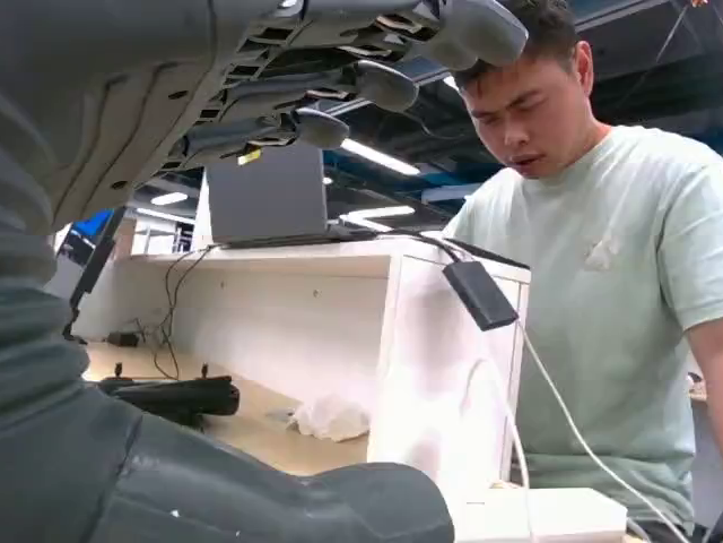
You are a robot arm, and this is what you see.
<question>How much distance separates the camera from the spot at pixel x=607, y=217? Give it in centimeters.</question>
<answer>60.9</answer>
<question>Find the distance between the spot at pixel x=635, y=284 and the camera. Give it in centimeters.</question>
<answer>59.1</answer>
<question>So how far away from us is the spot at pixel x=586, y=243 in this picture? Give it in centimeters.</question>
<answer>62.4</answer>
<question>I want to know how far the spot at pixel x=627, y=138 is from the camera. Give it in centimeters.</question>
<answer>62.7</answer>
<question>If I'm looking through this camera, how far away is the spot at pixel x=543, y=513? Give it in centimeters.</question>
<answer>41.9</answer>
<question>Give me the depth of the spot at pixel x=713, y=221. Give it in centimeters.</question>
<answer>51.5</answer>
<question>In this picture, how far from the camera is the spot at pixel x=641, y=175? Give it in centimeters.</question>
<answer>59.0</answer>
